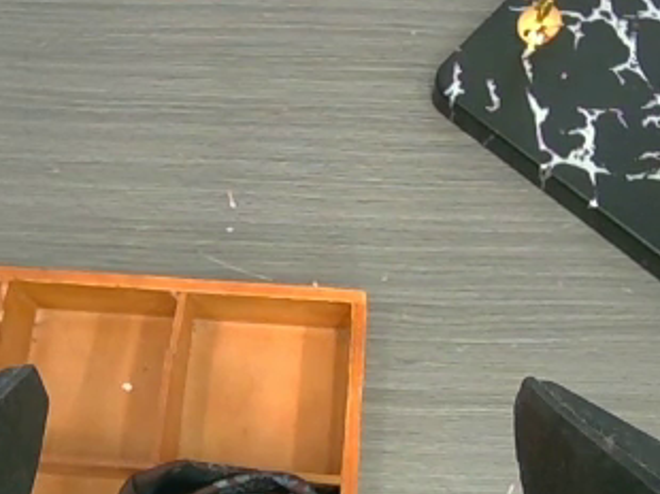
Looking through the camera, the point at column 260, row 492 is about 35 cm away.
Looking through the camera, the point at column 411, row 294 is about 44 cm away.
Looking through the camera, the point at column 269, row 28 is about 50 cm away.
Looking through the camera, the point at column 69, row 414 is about 41 cm away.
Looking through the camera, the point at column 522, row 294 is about 44 cm away.
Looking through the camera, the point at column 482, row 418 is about 42 cm away.
